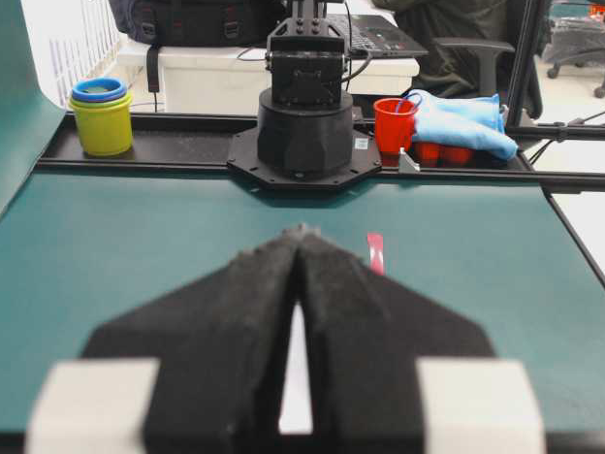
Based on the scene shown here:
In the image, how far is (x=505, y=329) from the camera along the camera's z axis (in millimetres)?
575

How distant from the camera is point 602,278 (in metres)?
0.651

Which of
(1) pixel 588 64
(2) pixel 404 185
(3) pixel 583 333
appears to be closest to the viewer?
(3) pixel 583 333

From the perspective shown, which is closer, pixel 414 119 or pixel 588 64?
pixel 414 119

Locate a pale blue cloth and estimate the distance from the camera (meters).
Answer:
(461, 121), 0.851 meters

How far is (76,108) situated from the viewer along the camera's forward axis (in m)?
0.796

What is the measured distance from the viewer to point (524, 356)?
0.546 metres

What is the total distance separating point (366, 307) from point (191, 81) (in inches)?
50.07

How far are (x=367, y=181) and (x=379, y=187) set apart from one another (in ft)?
0.059

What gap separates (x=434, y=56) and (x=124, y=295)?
1.290m

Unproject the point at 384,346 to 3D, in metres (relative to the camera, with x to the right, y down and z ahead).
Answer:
(0.009, 0.013, 0.067)

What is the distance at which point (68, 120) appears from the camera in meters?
0.884

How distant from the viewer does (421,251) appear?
0.672 m

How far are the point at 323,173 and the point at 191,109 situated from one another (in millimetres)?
630

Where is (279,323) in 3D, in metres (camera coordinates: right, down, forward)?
(-0.003, 0.014, 0.093)

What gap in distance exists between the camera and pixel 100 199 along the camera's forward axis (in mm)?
738

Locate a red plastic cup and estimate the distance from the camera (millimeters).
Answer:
[395,126], 844 millimeters

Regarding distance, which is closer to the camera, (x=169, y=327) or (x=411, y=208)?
(x=169, y=327)

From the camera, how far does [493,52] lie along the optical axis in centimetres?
148.9
